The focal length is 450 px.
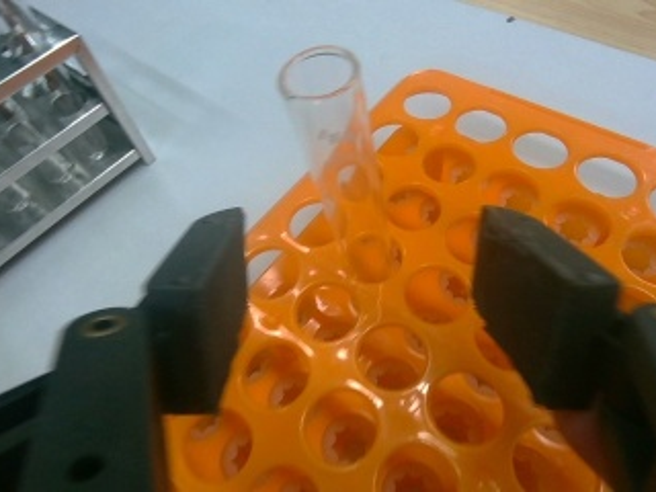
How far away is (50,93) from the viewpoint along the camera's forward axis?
195 millimetres

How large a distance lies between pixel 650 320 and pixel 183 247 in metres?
0.079

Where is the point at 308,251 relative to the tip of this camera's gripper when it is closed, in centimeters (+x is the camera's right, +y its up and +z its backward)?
(-1.5, 0.5, -2.8)

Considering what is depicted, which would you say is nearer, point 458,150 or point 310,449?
point 310,449

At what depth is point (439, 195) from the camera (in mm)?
146

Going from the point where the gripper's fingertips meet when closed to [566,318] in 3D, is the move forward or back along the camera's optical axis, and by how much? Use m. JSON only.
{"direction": "back", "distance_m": 0.043}

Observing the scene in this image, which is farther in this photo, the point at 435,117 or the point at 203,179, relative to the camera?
the point at 203,179

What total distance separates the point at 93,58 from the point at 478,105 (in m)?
0.161

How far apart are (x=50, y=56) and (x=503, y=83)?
21.6cm

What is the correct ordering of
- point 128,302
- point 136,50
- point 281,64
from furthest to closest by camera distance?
point 136,50, point 281,64, point 128,302

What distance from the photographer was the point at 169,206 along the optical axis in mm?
221

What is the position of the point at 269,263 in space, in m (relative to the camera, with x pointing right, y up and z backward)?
(-0.019, -0.006, -0.144)

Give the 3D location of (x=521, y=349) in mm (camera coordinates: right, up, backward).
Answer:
(36, -19, -82)

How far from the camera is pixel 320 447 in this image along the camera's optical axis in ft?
0.364

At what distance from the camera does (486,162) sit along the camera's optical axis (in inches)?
5.96

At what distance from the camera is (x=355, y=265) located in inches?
5.27

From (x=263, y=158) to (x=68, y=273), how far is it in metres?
0.107

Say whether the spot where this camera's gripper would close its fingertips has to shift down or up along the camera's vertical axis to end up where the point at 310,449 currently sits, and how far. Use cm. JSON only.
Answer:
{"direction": "down", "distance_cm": 4.4}

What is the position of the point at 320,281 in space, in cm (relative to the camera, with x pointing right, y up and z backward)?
(-0.2, -1.1, -13.4)

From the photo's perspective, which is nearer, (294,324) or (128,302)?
(294,324)

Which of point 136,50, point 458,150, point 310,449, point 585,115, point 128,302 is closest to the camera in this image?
point 310,449

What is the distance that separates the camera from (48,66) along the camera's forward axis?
0.584ft

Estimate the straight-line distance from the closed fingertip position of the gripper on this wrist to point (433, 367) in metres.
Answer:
0.032

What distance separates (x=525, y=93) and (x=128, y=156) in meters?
0.210

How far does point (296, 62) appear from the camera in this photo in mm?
83

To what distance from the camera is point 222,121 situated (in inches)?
9.85

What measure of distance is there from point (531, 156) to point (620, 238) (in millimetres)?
43
